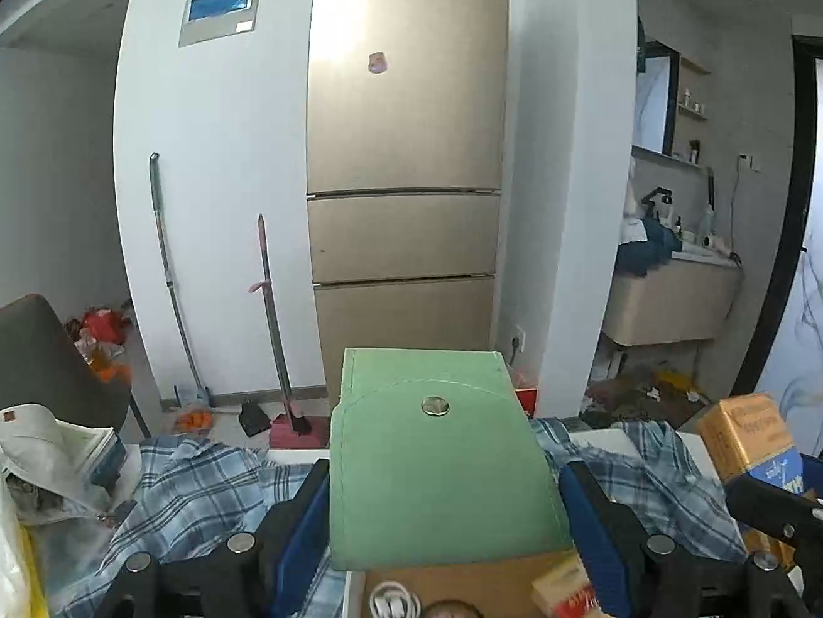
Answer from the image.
Input: How much jaw opening does the green pouch require?
Output: 68 mm wide.
Input: Quick check: how far is the green pouch at (428, 483) from the cardboard box at (746, 435)?
Output: I'd say 138 mm.
Input: which one closer to camera, the cardboard box at (746, 435) or the blue plaid cloth?
Output: The cardboard box is closest.
